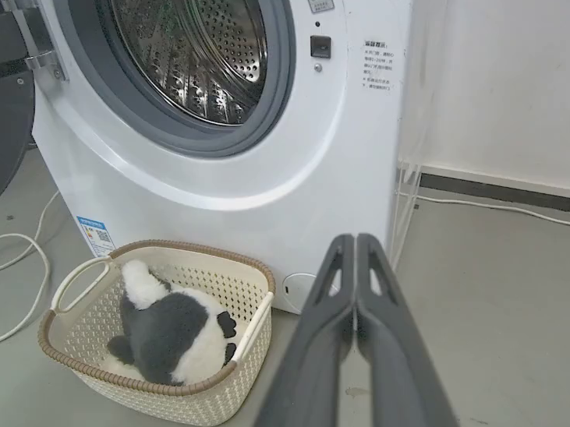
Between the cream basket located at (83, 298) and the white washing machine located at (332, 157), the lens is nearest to the white washing machine.
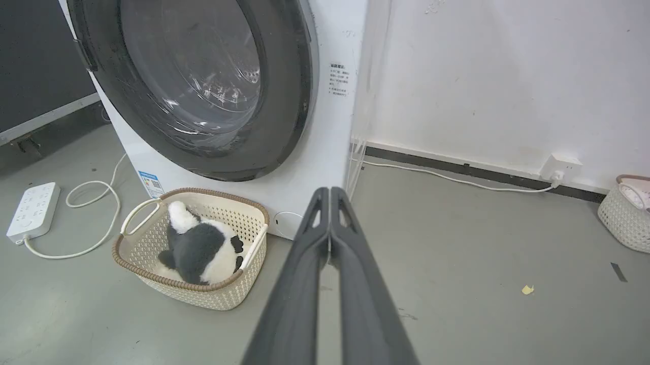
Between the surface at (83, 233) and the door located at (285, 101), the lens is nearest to the door located at (285, 101).
